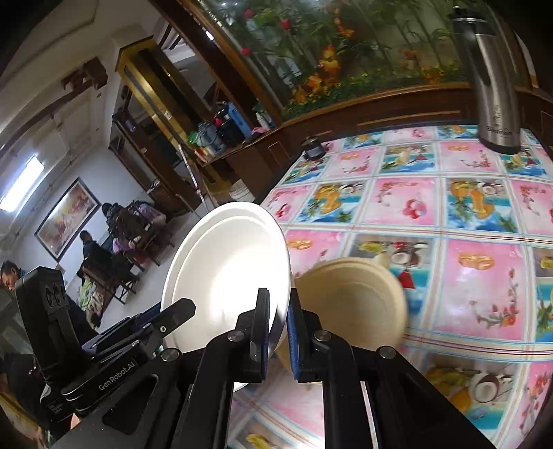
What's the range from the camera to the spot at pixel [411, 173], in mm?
Looks like 341 mm.
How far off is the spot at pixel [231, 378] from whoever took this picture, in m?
Somewhere near 0.059 m.
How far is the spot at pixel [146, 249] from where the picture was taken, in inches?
It's about 117.8 in away.
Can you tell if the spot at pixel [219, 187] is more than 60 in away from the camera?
yep
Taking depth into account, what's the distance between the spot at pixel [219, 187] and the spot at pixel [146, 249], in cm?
I'd say 172.6 cm.
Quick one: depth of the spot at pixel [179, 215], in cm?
The depth is 397.0 cm.
